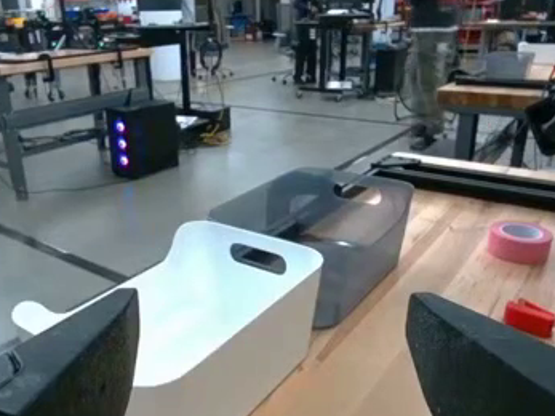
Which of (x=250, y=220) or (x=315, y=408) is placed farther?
(x=250, y=220)

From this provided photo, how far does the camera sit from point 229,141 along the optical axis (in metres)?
4.65

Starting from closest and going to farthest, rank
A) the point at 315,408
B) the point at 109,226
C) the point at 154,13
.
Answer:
the point at 315,408 < the point at 109,226 < the point at 154,13

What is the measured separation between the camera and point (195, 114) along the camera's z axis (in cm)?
472.4

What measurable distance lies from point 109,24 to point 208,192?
1.48 meters

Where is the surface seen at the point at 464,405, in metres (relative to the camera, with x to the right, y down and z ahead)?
(0.031, 0.033, 0.088)

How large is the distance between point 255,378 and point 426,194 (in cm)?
50.3

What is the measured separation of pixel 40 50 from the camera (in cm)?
335.3

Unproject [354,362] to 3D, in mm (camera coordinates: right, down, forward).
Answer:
(59, 120, 401)

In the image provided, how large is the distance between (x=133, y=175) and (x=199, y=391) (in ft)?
11.52

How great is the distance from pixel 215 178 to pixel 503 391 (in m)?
3.63

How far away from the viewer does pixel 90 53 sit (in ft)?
10.89

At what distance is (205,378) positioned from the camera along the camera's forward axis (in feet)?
0.91

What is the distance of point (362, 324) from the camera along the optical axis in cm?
45.1

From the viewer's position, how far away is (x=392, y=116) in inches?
211.93

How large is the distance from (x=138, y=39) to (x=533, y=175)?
135.61 inches

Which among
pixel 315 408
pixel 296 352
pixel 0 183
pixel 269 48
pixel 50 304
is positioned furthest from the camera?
pixel 269 48

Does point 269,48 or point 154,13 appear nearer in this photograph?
point 154,13

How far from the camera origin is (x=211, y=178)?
3670mm

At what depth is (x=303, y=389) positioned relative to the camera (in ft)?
1.21

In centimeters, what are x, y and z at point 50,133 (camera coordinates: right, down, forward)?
(-182.4, -59.6, 404.1)

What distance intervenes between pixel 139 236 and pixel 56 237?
455 mm

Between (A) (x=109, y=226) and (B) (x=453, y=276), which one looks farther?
(A) (x=109, y=226)
